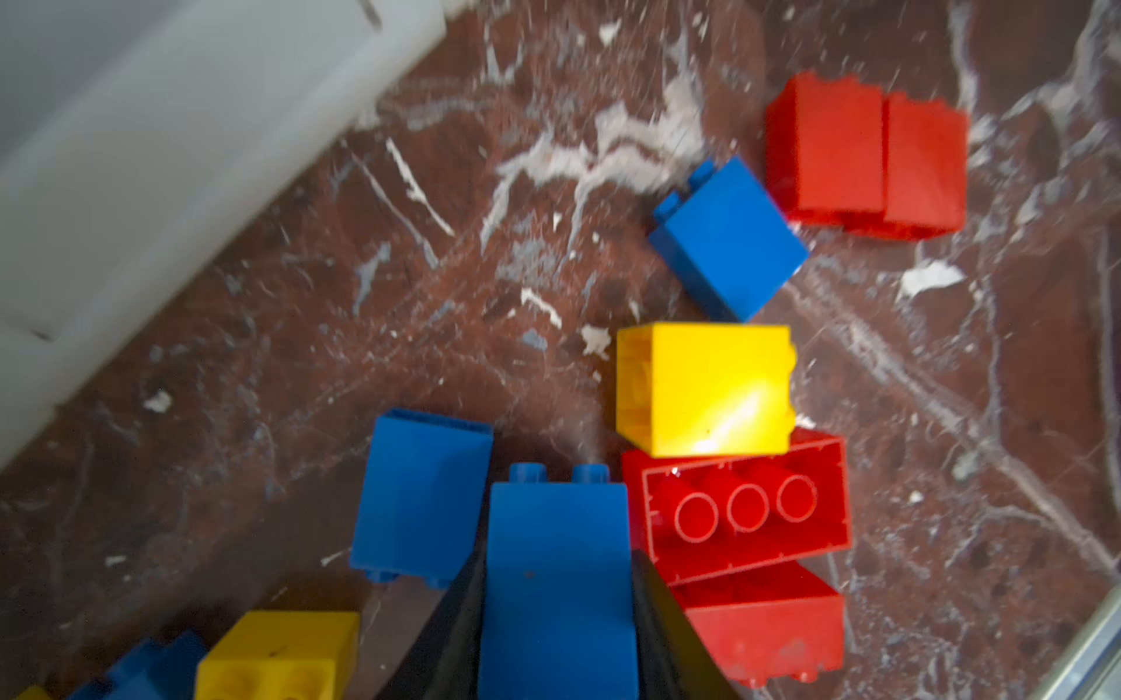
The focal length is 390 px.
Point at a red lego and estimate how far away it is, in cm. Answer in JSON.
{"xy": [721, 514], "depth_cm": 11.5}
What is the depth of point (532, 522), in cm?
8.9
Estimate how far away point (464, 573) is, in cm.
8.4
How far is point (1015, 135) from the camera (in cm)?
15.5
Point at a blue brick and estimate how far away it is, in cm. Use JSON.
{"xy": [430, 453], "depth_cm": 10.6}
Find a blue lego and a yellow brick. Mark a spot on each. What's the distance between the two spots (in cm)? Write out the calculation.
Blue lego: pixel (726, 241), depth ≈ 12.0 cm
Yellow brick: pixel (702, 389), depth ≈ 10.2 cm
Difference in the image plane ≈ 4.3 cm
Depth difference = 12.0 − 10.2 = 1.8 cm
Straight-line distance = √(difference in the image plane² + depth difference²) = √(4.3² + 1.8²) = 4.7 cm
